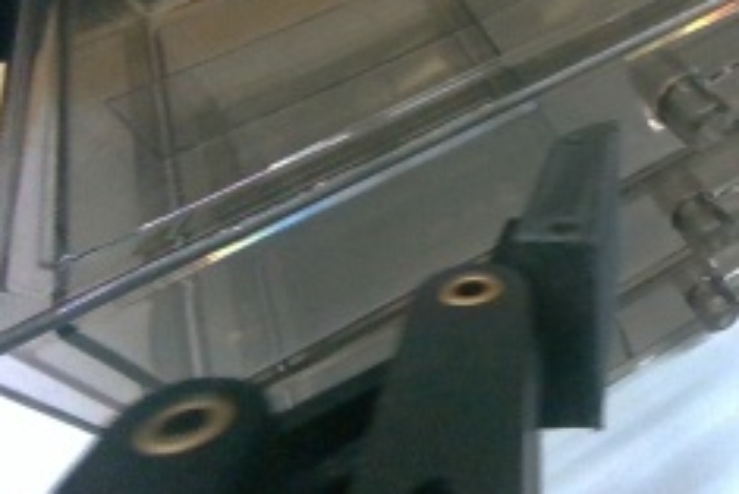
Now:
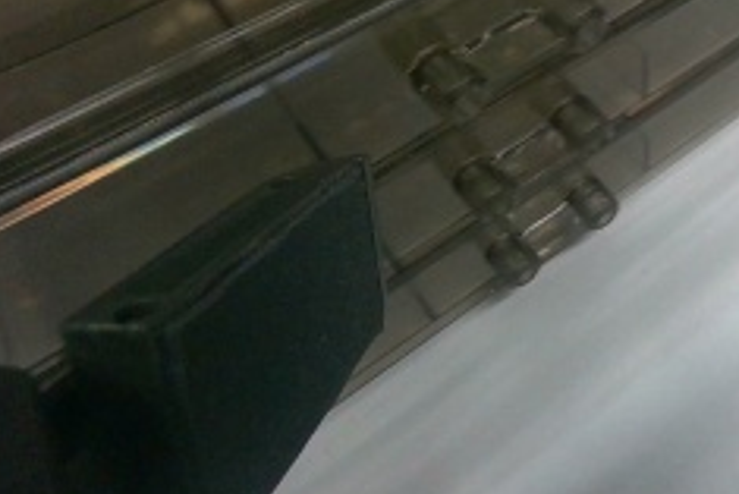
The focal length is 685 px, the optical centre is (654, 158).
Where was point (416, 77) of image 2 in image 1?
[662, 103]
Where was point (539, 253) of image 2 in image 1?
out of view
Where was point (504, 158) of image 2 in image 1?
[721, 196]
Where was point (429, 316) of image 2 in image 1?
[626, 353]
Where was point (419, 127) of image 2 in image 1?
[655, 156]
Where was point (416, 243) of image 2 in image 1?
[631, 274]
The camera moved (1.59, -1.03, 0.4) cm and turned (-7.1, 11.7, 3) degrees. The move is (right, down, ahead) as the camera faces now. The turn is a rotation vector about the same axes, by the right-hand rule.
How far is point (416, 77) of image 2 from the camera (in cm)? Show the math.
Match in image 1: (662, 103)
Lens distortion: small
Corrected for the turn = (662, 103) rotated by (7.1, -11.7, -3) degrees = (514, 17)
Disparity in x = 514 - 416 = 98 px
Pixels from centre = 514 - 654 = -140 px
Depth = (focal length × move right - pixels from centre × move ahead) / disparity = (685 × 1.59 - (-140) × 0.4) / 98 = (1089.15 - (-56)) / 98 = 1145.15 / 98 = 11.7 cm
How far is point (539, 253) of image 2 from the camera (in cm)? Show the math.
Match in image 1: out of view, so can't triangulate
Estimated depth ≈ 18.7 cm
